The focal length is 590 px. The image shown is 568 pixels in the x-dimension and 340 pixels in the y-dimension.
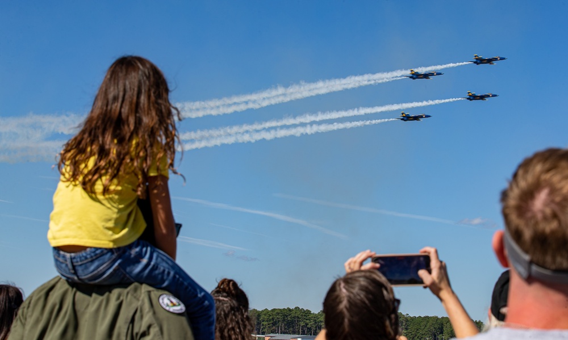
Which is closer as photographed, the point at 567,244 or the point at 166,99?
the point at 567,244

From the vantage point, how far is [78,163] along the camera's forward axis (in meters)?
4.29

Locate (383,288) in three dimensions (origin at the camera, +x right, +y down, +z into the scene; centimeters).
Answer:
(64, 75, 376)

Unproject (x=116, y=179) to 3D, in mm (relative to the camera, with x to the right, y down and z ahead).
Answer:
(-1185, 64, 4180)

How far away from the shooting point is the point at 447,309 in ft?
12.0

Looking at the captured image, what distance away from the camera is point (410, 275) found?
394cm

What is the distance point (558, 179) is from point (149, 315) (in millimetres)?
2798

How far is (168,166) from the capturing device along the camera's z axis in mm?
4289

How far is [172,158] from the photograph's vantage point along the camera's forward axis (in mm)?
4293

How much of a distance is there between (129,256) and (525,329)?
2620 mm

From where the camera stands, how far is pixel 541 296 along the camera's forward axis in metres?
2.46

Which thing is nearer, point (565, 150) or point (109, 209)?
point (565, 150)

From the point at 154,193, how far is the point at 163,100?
2.39ft

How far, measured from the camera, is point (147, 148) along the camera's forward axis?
4168 mm

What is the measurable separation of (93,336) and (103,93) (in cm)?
178

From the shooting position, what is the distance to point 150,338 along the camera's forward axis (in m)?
4.02

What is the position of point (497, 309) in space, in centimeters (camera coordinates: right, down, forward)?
(195, 127, 538)

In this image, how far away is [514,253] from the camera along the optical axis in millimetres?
2453

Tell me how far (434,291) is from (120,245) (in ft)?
6.98

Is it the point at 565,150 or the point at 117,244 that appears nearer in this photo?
the point at 565,150

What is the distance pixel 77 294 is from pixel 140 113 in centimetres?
137
